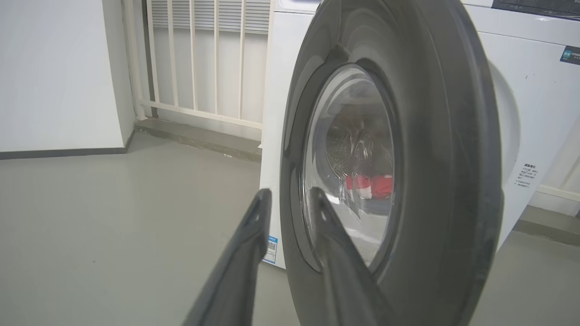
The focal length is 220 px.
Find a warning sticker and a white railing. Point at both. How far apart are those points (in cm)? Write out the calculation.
Warning sticker: at (526, 175), depth ~ 40.5 cm
White railing: at (142, 102), depth ~ 176.0 cm
Gap in the image plane ~ 176.7 cm
Depth gap = 176.0 - 40.5 = 135.5 cm
Straight-line distance = sqrt(gap in the image plane**2 + depth gap**2) = sqrt(176.7**2 + 135.5**2) = 222.7 cm
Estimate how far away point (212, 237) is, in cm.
83.3
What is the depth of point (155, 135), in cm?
175.1
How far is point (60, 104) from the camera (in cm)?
118.9
